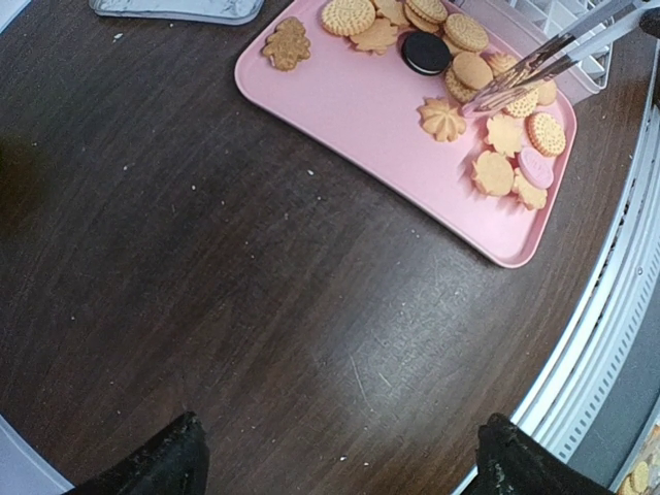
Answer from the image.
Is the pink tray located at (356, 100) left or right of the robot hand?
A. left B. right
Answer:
B
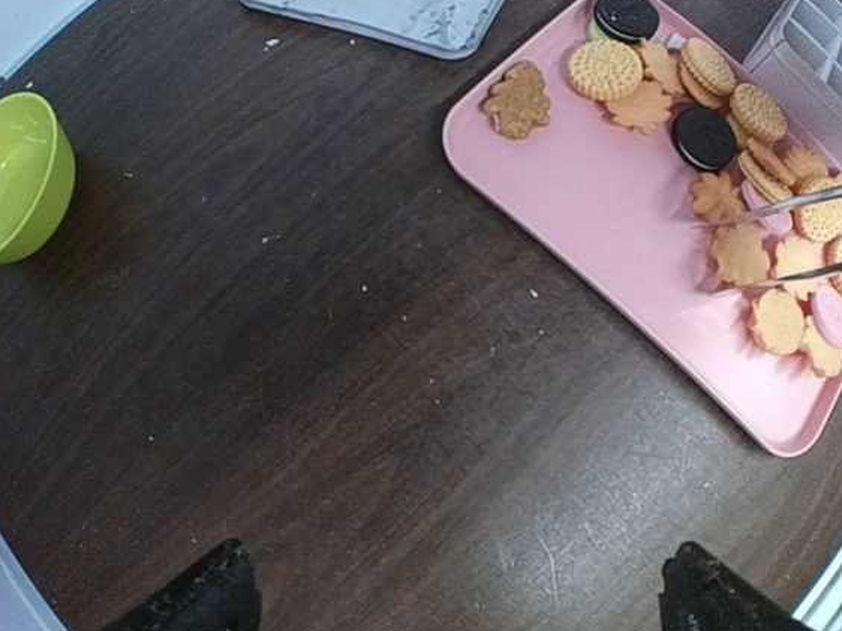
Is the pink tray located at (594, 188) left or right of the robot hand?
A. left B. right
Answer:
B
